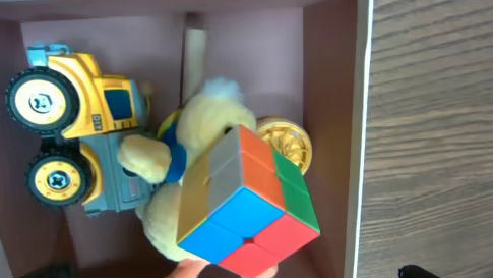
Teleop here, how wide is the colour-block cube so I can set the jaws? Tell me briefly. -> Maybe 2.8 in.
Depth estimate for the yellow toy truck, please. Tell me briefly. -> Looks like 6.9 in.
